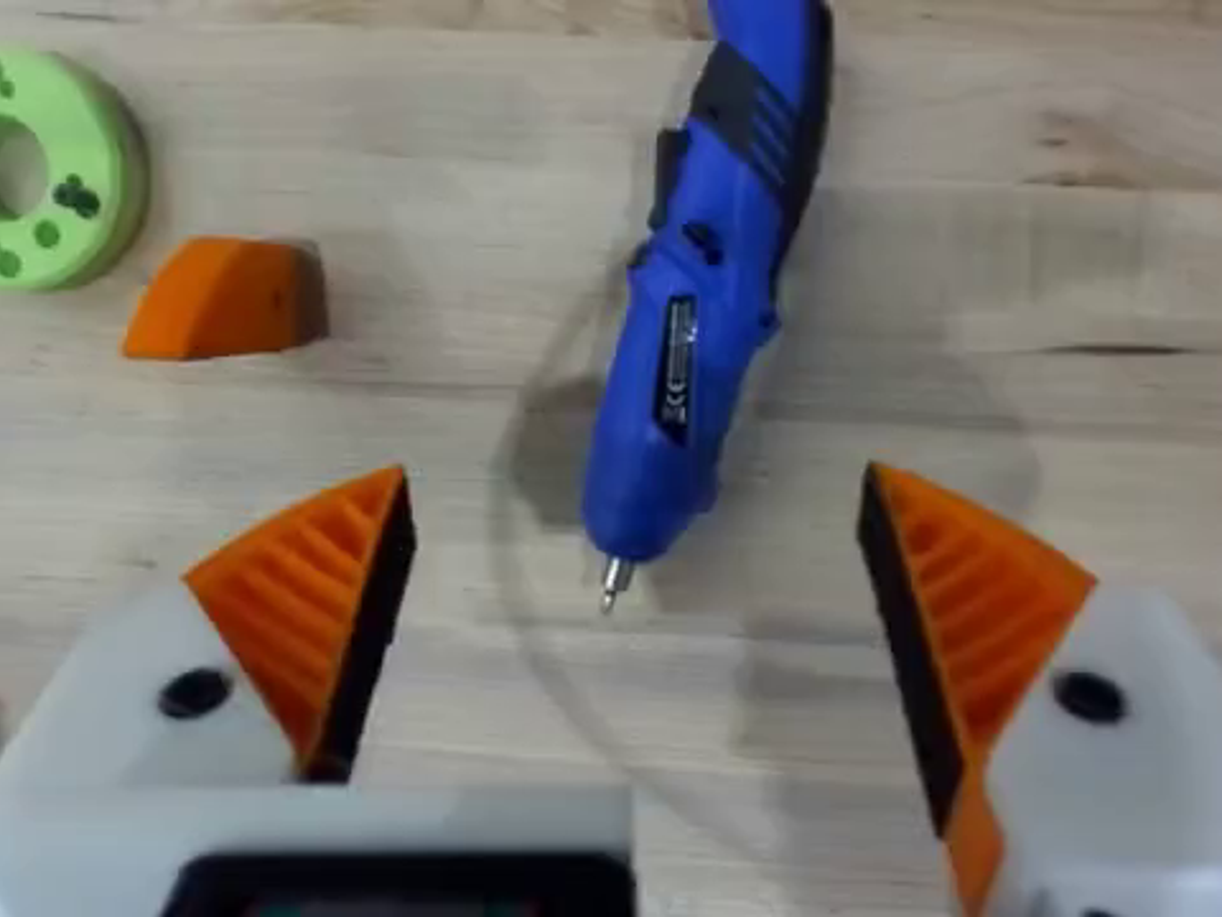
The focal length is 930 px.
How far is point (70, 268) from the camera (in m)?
0.343
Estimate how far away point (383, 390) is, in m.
0.363
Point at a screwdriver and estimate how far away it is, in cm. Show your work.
Pixel: (698, 304)
Endpoints: (627, 283), (778, 318)
Span in pixels = sqrt((778 - 627)**2 + (318 - 283)**2) = 155 px
Physical span ~ 5.4 cm
Distance from the camera = focal length * physical span / span in pixels = 930 * 5.4 / 155 = 32.4 cm
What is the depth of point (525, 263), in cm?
35.2
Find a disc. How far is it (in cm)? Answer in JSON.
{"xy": [19, 166], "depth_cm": 35.7}
